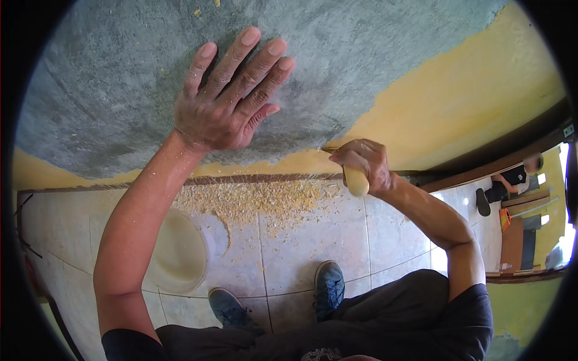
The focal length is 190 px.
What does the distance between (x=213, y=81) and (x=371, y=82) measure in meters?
0.17

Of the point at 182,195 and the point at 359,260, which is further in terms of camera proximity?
the point at 359,260

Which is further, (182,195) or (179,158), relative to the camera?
(182,195)

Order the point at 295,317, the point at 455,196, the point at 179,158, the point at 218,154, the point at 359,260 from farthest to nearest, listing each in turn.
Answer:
the point at 455,196 → the point at 359,260 → the point at 295,317 → the point at 218,154 → the point at 179,158

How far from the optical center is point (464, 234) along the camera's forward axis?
22.4cm

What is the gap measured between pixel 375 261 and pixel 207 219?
623 mm

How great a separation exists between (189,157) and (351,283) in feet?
2.14

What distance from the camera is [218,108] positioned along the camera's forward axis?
0.511ft

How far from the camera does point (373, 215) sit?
0.67m

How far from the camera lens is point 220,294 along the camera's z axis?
45.3cm

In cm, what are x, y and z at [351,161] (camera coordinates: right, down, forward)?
(7.7, -2.7, 24.9)

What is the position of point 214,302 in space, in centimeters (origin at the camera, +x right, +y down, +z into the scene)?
(-25.2, 37.1, 44.0)

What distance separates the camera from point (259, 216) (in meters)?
0.58

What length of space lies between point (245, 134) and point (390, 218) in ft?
2.25

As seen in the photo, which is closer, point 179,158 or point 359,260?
point 179,158

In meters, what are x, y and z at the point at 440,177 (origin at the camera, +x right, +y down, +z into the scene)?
(0.688, -0.021, 0.691)

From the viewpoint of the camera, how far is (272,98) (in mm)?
202

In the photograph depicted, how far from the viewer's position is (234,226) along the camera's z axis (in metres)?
0.55

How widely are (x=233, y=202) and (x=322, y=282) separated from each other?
384mm

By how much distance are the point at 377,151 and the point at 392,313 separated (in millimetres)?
265

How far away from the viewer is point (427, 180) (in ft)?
2.51

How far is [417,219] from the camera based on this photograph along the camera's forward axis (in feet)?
0.92

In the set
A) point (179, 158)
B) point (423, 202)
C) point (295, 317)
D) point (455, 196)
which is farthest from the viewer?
point (455, 196)
